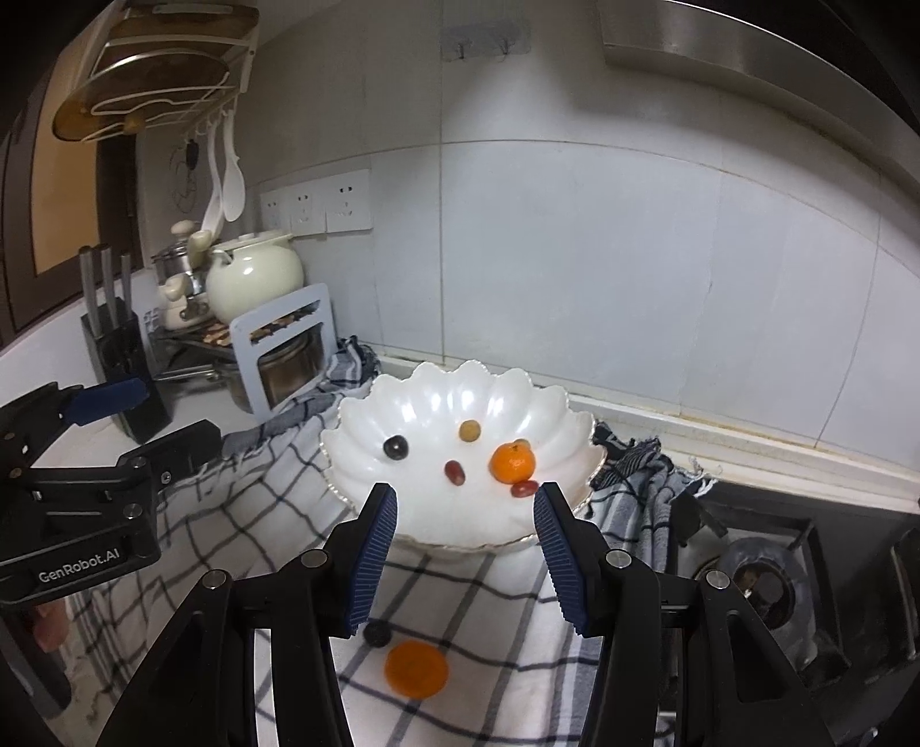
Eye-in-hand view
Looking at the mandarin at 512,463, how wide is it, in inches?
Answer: 2.0 in.
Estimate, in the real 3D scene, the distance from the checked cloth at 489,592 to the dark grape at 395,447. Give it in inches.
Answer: 7.6 in.
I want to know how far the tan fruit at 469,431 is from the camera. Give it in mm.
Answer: 422 mm.
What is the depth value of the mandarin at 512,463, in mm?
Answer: 356 mm.
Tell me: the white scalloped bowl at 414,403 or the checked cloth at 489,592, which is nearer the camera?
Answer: The checked cloth.
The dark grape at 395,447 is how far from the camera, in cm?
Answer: 39.1 cm.
